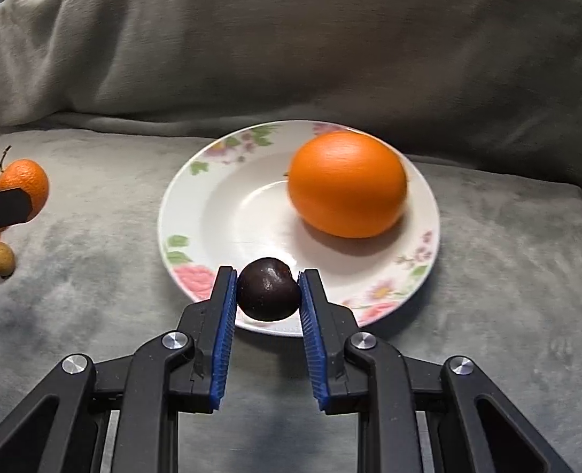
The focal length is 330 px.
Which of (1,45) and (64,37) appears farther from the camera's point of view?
(1,45)

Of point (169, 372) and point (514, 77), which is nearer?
point (169, 372)

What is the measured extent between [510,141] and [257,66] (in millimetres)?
232

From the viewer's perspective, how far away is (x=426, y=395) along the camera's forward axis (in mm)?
69

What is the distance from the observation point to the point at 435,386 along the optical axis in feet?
0.230

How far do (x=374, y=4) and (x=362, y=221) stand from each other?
0.154 m

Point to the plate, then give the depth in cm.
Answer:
[208, 231], 21.4 cm

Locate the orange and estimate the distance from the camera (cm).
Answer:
[347,183], 18.0 cm

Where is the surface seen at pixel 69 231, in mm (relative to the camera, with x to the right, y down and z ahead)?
(-183, 1, 229)

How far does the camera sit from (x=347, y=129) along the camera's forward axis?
248 mm

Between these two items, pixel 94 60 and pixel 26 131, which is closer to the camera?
pixel 94 60

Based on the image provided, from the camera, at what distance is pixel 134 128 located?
12.28 inches

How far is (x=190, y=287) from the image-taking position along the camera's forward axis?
0.554ft

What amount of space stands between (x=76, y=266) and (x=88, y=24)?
0.224 metres

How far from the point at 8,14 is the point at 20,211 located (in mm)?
342

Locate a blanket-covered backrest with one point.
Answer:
[288,33]

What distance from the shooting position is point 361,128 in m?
0.268

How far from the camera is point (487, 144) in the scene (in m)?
0.246

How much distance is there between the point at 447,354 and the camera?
16.8cm

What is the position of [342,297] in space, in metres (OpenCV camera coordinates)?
(0.029, 0.034, 0.179)

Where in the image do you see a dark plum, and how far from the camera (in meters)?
[268, 297], 0.113 meters
